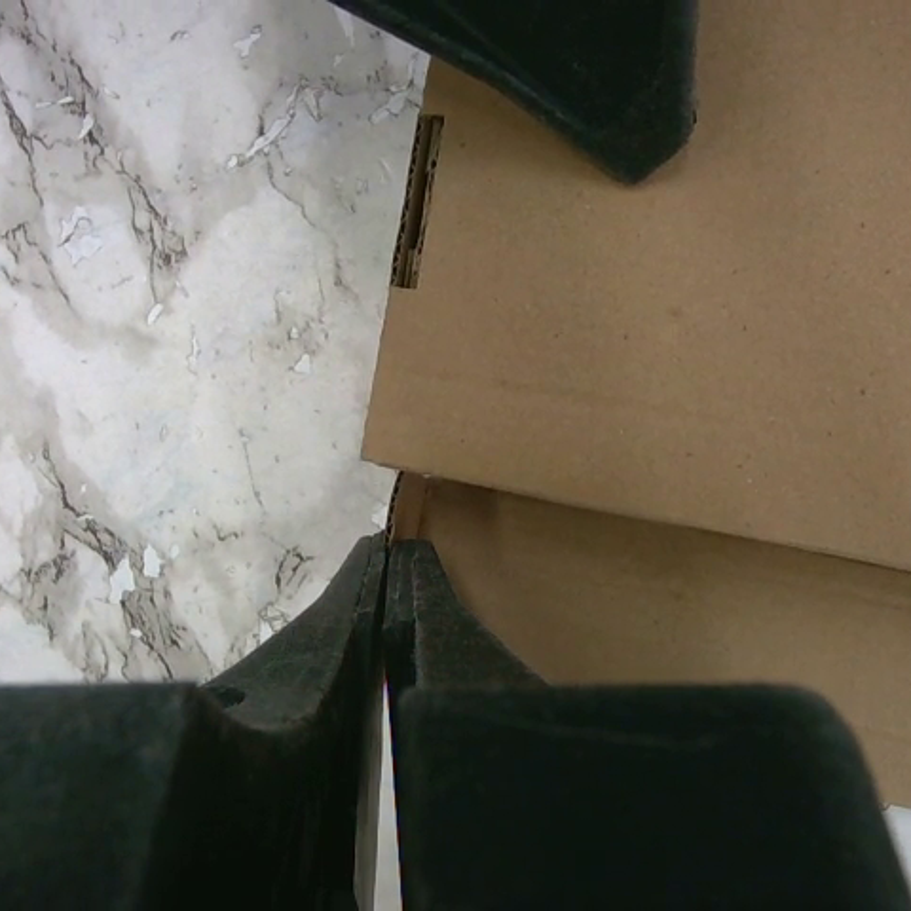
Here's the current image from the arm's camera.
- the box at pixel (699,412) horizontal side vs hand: right
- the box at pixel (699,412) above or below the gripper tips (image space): above
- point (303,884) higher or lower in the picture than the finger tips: lower
